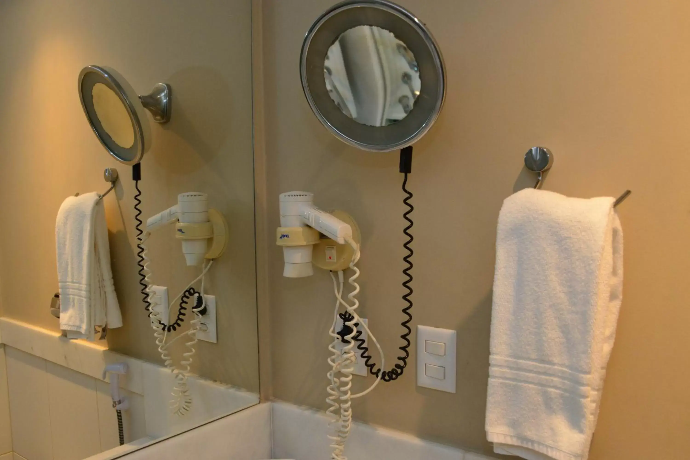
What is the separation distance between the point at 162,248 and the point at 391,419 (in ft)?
1.95

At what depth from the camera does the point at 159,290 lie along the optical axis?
1.09 metres

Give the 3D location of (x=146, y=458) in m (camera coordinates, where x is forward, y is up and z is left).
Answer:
(0.96, -0.43, 0.37)

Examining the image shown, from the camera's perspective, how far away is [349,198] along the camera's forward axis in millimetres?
1053

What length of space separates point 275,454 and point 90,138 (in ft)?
2.60

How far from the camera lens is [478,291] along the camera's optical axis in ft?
2.97

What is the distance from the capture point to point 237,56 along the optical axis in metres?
1.20

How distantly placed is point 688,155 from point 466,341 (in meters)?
0.45

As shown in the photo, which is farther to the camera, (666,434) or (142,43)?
(142,43)

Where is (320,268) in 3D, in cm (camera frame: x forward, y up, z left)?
(110, -8, 5)

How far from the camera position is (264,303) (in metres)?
1.21

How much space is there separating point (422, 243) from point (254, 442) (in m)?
0.60

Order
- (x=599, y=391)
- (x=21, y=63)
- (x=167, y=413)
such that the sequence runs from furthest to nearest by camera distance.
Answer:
(x=167, y=413) → (x=21, y=63) → (x=599, y=391)

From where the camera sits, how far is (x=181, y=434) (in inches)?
40.9

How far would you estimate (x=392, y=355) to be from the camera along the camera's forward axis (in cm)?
101

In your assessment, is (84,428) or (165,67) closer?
(84,428)

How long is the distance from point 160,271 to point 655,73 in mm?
965

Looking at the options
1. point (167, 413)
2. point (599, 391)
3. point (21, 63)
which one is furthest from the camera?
point (167, 413)

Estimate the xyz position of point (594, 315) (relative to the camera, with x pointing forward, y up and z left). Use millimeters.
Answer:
(695, -116, -340)

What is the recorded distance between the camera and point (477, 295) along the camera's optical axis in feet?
2.97

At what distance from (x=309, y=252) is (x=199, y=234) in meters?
0.29

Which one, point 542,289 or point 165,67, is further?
point 165,67

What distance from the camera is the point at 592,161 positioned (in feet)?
2.58
